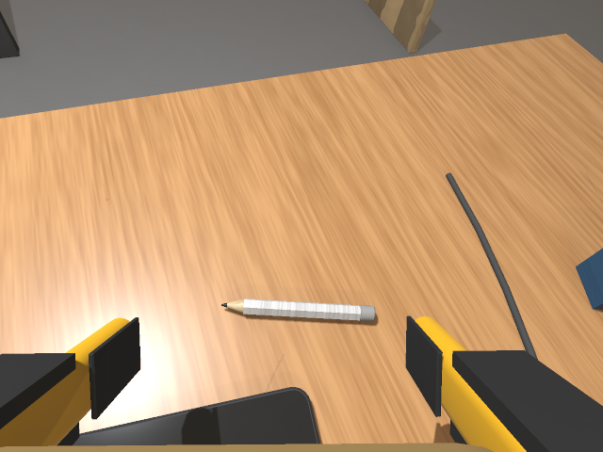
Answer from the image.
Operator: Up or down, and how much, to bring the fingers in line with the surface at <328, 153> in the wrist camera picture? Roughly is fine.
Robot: 0.09 m up.
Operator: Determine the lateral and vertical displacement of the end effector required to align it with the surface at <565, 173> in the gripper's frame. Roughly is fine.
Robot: 0.25 m to the right / 0.07 m up.
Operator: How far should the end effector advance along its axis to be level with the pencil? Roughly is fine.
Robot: 0.09 m.
